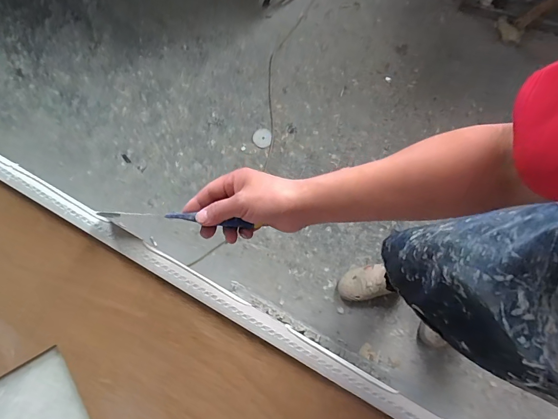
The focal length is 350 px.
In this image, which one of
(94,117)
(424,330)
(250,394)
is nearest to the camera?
(250,394)

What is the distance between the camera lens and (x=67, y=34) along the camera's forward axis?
1464 mm

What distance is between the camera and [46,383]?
0.422 metres

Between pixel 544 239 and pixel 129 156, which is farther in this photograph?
pixel 129 156

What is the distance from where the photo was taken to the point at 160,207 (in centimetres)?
132.6

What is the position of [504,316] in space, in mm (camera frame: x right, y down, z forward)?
(323, 153, 511)

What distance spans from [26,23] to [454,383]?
219.1 cm

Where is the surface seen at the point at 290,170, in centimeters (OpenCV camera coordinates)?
(4.2, -15.1, 134.9)

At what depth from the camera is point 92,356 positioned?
0.423 meters

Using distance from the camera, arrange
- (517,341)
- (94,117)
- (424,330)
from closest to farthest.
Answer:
(517,341), (424,330), (94,117)

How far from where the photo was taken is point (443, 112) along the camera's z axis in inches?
55.89

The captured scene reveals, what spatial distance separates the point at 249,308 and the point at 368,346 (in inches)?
40.33

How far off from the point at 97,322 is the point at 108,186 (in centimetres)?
105.3

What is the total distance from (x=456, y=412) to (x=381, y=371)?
35.6 centimetres

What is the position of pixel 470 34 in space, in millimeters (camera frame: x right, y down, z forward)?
(811, -739, 1506)

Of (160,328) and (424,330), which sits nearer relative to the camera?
(160,328)

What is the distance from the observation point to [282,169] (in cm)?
135.3

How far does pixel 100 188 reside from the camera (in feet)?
4.421

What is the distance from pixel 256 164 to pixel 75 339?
100.8 centimetres

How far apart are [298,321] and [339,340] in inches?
8.69

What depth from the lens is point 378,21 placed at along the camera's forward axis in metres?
1.521

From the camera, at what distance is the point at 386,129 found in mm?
1424

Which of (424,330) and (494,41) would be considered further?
(494,41)
